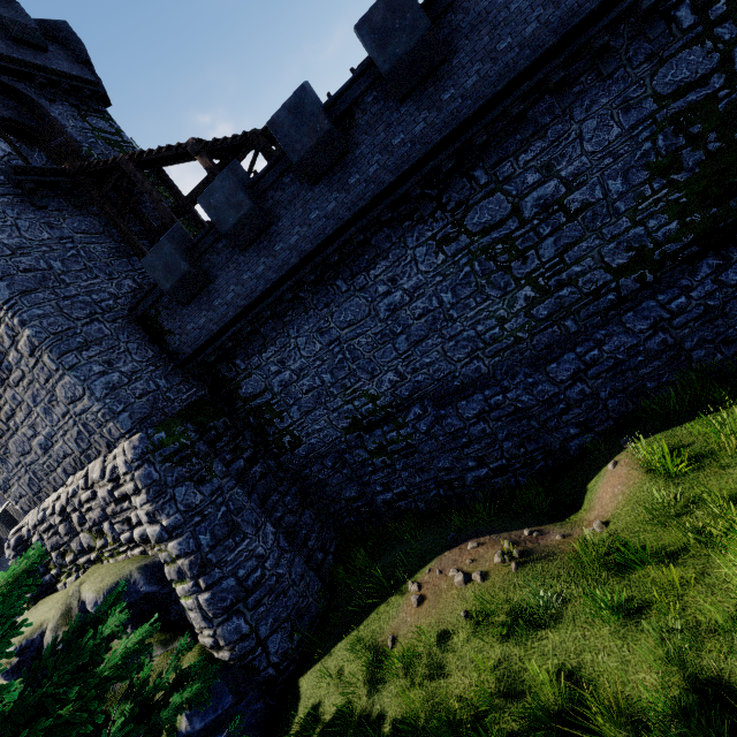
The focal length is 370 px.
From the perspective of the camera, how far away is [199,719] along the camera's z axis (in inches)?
358

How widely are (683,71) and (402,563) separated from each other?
13862 millimetres

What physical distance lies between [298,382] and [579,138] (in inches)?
430

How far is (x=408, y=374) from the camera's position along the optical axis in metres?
12.5

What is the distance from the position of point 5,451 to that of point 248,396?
9.45 m

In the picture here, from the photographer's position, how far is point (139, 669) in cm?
673

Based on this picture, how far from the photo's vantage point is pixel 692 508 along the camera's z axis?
6711mm

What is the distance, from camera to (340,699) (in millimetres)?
8336

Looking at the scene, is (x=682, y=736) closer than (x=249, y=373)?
Yes

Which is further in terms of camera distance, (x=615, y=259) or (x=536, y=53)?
(x=615, y=259)

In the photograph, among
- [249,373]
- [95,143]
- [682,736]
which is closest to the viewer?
[682,736]

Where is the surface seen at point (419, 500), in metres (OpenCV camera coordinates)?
(1.83, 4.72, 13.20)

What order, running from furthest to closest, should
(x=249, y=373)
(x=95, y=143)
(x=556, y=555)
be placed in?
(x=95, y=143)
(x=249, y=373)
(x=556, y=555)

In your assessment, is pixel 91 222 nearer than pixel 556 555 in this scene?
No

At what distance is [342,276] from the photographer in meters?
11.7

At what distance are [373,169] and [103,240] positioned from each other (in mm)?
10914

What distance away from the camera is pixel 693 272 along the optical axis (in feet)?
31.7

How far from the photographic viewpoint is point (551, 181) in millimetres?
9672

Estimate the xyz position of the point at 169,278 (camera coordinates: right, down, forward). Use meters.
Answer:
(-6.38, -2.90, 11.84)

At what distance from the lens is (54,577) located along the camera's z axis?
14.5m

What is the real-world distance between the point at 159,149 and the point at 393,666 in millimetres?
16711

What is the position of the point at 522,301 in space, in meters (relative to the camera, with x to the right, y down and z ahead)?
(4.55, -2.00, 10.91)

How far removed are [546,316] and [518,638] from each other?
8133mm
